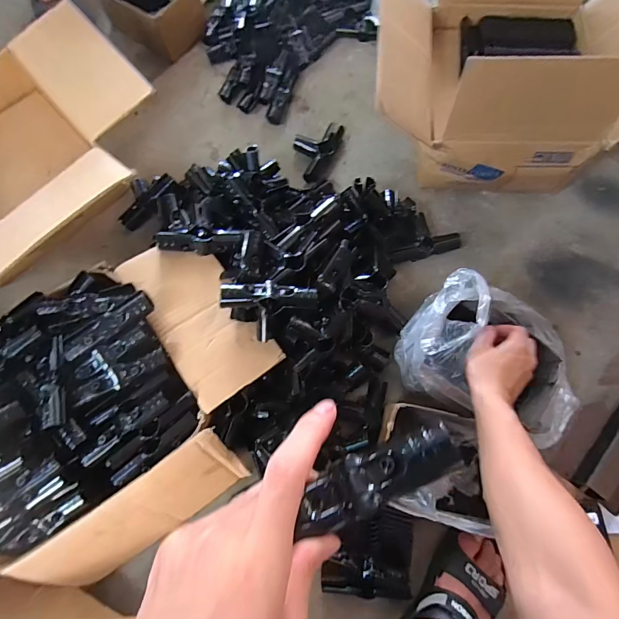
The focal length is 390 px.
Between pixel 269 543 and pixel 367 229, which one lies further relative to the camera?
pixel 367 229

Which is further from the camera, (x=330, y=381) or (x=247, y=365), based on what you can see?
(x=330, y=381)

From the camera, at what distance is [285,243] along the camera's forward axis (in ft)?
1.956

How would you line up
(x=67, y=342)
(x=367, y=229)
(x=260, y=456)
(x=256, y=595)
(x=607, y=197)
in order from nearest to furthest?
1. (x=256, y=595)
2. (x=67, y=342)
3. (x=260, y=456)
4. (x=367, y=229)
5. (x=607, y=197)

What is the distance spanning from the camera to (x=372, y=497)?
0.228m

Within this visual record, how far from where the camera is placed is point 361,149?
0.809 meters

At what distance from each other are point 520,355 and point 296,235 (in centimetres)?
36.4

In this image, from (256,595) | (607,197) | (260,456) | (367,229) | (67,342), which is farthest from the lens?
(607,197)

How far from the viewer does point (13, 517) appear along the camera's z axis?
48.0 centimetres

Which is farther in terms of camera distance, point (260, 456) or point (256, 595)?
point (260, 456)

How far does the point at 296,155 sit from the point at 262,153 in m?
0.071

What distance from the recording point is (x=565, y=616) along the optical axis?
0.299 meters

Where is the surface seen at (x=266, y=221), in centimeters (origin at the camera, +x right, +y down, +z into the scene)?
(-7.1, -14.5, 63.5)

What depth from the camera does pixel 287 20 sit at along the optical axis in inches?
31.95

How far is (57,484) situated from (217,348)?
0.258m

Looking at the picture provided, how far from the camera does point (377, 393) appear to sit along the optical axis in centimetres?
64.2

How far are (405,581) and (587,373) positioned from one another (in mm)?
469

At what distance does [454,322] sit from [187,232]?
41.8 cm

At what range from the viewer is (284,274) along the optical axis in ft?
1.815

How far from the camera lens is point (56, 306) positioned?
0.543 m

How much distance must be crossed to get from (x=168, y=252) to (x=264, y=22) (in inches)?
23.07

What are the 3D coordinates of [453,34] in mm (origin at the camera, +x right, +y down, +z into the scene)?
(286, -547, 765)

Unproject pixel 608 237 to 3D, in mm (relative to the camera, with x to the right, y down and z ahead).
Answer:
(635, -154, 818)
